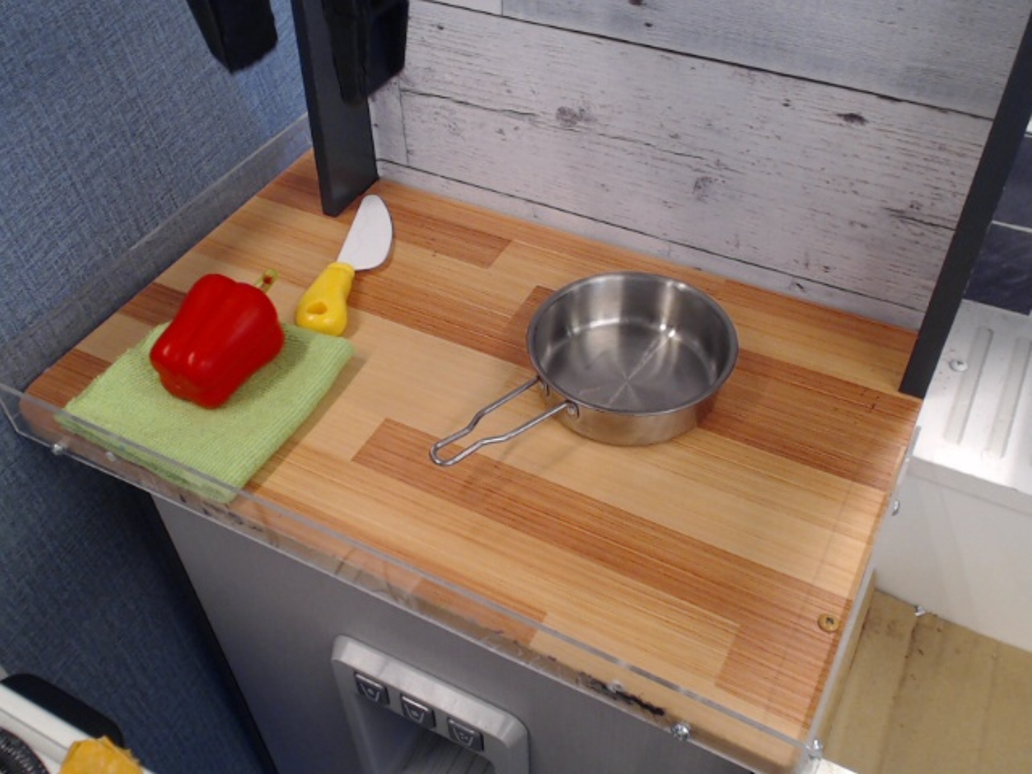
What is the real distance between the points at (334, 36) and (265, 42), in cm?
6.3
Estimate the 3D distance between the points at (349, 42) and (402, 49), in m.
0.027
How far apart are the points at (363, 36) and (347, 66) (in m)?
0.014
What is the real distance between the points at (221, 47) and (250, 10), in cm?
1.8
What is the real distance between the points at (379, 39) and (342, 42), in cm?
2.0
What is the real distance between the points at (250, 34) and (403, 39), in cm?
6.4
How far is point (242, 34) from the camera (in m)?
0.351
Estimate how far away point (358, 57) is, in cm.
31.4
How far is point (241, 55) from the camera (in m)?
0.354
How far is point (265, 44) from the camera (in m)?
0.362
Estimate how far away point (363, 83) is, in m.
0.322
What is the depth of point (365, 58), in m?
0.315
